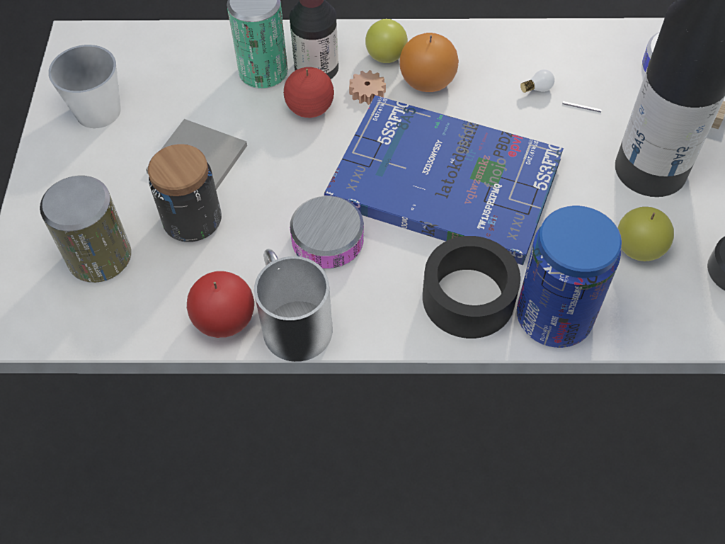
farther-by the gear near (367, 86) vs the jar near (184, 193): 19.2 cm
the jar near (184, 193) distance from the gear near (367, 86): 31.7 cm
camera depth of the point at (550, 50): 122.6 cm
farther from camera (the point at (662, 12) vs the book near (446, 176)): the point at (662, 12)
the point at (590, 146) / the book near (446, 176) distance: 19.7 cm
extra depth of the point at (449, 128) over the point at (430, 304): 14.7 cm
